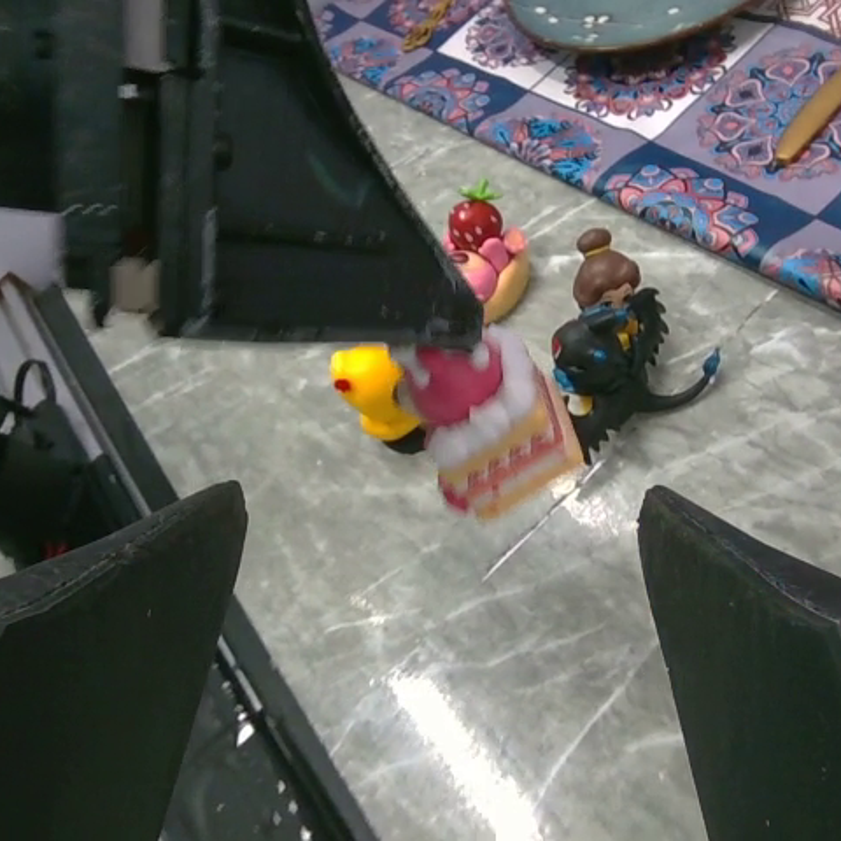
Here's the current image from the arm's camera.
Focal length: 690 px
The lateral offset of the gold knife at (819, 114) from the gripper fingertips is 20.6 centimeters right.
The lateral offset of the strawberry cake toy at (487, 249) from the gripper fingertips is 1.9 centimeters right.
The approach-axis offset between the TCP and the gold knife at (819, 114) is 29.9 centimeters.
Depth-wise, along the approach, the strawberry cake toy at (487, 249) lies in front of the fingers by 23.6 centimeters.
